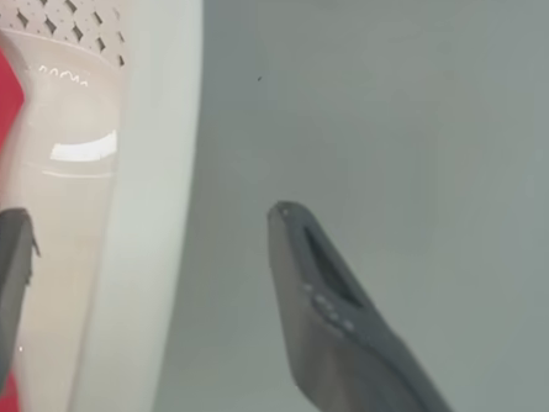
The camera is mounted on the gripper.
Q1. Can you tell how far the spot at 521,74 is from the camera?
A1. It's roughly 25.4 cm from the lens.

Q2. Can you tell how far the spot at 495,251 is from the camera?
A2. It's roughly 25.2 cm from the lens.

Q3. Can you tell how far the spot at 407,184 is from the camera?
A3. It's roughly 25.2 cm from the lens.

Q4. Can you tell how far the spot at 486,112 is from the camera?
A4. It's roughly 25.4 cm from the lens.

